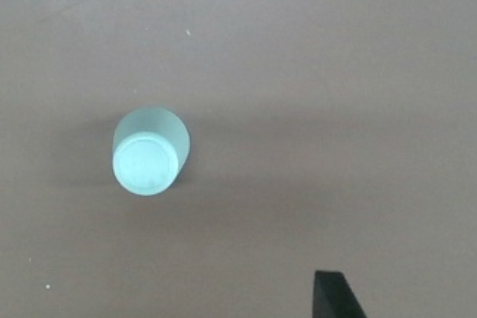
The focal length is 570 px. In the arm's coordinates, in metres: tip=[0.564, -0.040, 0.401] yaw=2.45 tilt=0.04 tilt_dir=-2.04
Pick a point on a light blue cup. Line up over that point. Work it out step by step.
Light blue cup: pixel (150, 137)
Spot straight below the gripper: (178, 106)
Gap right in the picture ≈ -0.022 m
Gap up in the picture ≈ -0.016 m
Picture right, in the arm's axes = (cos(yaw), sin(yaw)) = (cos(2.45), sin(2.45)) = (-0.770, 0.638)
Picture up, in the arm's axes = (-sin(yaw), cos(yaw)) = (-0.638, -0.770)
Move = gap right · picture right + gap up · picture up = -0.022 · (-0.770, 0.638) + (-0.016) · (-0.638, -0.770) = (0.027, -0.002) m
Target = tip + move = (0.564, -0.040) + (0.027, -0.002) = (0.591, -0.042) m
Distance to move = √(0.027² + (-0.002)²) = 0.027 m
Lined up to begin with (within 0.02 m)? 0.027 ≥ 0.02, so no
